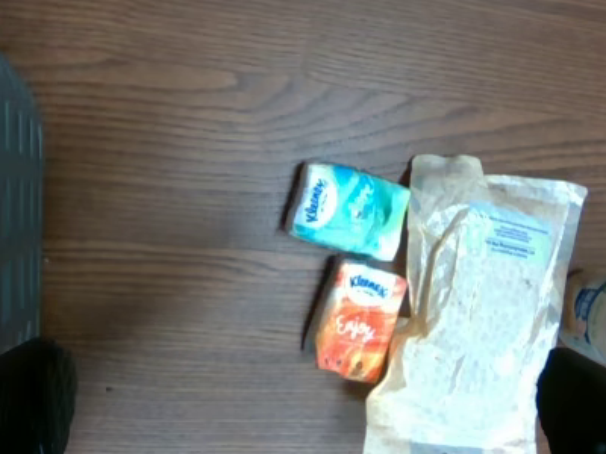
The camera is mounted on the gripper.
Prompt: Vertically in the image, from the orange packet at (365,291) to the teal packet at (349,208): up or down?
Response: up

Prompt: Quick one: is the teal packet at (349,208) right or left of the gripper in the frame?
Response: right

Prompt: Quick question: does the orange packet at (365,291) need to move left to line up with the motionless gripper?
Response: yes

